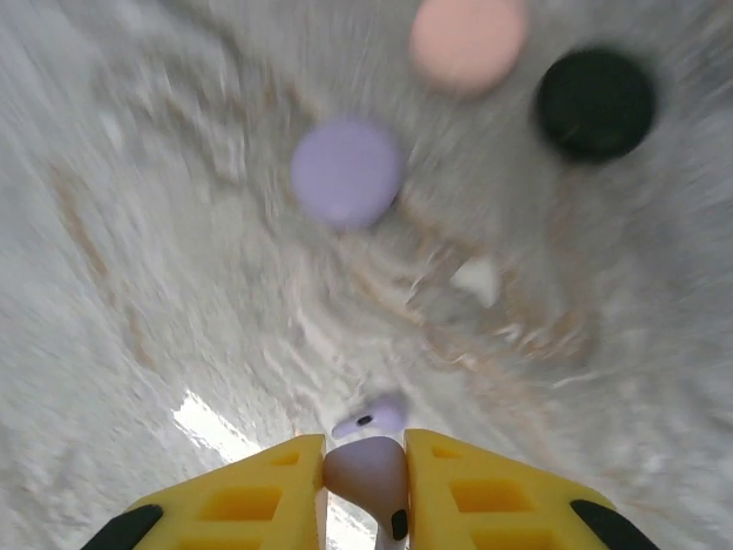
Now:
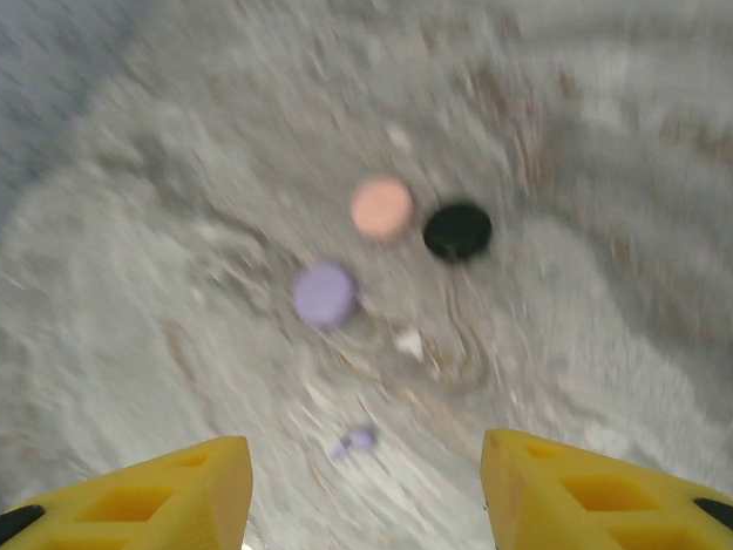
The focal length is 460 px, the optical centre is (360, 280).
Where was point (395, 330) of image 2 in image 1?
[456, 251]
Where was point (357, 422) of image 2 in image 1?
[377, 386]
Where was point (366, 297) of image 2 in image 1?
[412, 186]
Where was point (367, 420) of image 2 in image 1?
[394, 384]
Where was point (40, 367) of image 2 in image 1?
out of view
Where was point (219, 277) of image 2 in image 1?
[153, 104]
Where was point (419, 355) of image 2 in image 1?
[489, 299]
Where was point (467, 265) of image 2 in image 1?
[595, 168]
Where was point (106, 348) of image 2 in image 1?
out of view
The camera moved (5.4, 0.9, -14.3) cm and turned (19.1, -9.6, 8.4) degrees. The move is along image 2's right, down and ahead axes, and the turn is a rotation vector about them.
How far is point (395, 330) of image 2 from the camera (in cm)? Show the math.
Same point in image 1: (456, 251)
Lens distortion: small
Corrected for the turn = (456, 251) rotated by (-19.1, 9.6, -8.4) degrees = (551, 389)
Disparity in x = 551 - 395 = 156 px
Pixels from centre = 551 - 360 = 191 px
Depth = (focal length * move right - pixels from centre * move ahead) / disparity = (460 * 5.4 - 191 * (-14.3)) / 156 = (2484 - (-2731.3)) / 156 = 5215.3 / 156 = 33.4 cm
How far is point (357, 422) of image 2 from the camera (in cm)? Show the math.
Same point in image 1: (377, 386)
Lens distortion: small
Corrected for the turn = (377, 386) rotated by (-19.1, 9.6, -8.4) degrees = (495, 563)
Disparity in y = 563 - 422 = 141 px
Pixels from centre = 563 - 280 = 283 px
Depth = (focal length * move down - pixels from centre * move ahead) / disparity = (460 * 0.9 - 283 * (-14.3)) / 141 = (414 - (-4046.9)) / 141 = 4460.9 / 141 = 31.6 cm
